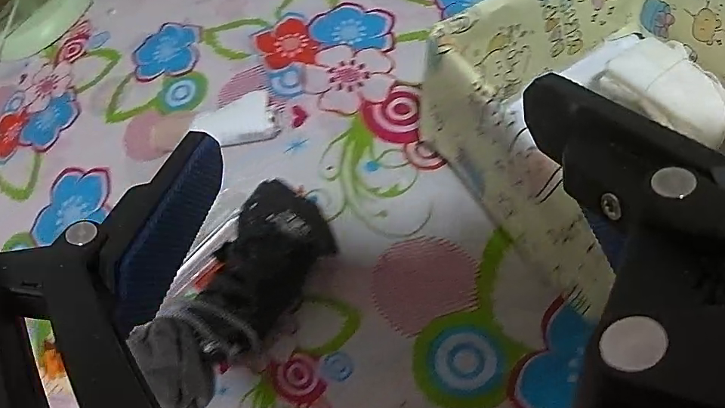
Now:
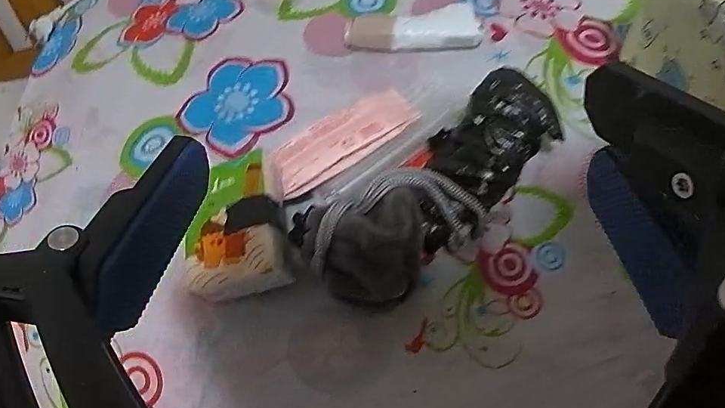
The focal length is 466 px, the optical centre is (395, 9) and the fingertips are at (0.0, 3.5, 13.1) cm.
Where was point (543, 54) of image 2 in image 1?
[343, 138]
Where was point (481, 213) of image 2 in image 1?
[251, 334]
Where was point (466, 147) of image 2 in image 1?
[237, 267]
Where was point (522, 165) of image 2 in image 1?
[303, 275]
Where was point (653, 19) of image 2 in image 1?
[436, 104]
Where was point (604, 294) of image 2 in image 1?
[394, 404]
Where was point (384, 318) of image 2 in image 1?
out of view
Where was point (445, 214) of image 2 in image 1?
[211, 340]
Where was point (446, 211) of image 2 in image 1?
[211, 338]
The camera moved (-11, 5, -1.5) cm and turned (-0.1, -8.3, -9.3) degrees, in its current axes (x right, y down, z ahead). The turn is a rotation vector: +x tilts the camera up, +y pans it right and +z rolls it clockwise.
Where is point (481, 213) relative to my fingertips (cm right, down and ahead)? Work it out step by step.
Same point in image 1: (251, 334)
Lens distortion: too large to triangulate
Depth ≈ 20.5 cm
Right of the camera ≈ 4.1 cm
Down from the camera ≈ 9.7 cm
From the fingertips = (right, down, depth) - fingertips = (4.1, 9.7, 20.5) - (0.0, 3.5, 13.1) = (4.1, 6.2, 7.4) cm
Between the fingers? no
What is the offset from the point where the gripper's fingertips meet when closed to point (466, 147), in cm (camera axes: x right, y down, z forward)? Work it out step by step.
Same point in image 1: (237, 267)
Lens distortion: too large to triangulate
Depth ≈ 23.3 cm
Right of the camera ≈ 3.7 cm
Down from the camera ≈ 7.2 cm
From the fingertips = (right, down, depth) - fingertips = (3.7, 7.2, 23.3) - (0.0, 3.5, 13.1) = (3.7, 3.7, 10.2) cm
Between the fingers? no
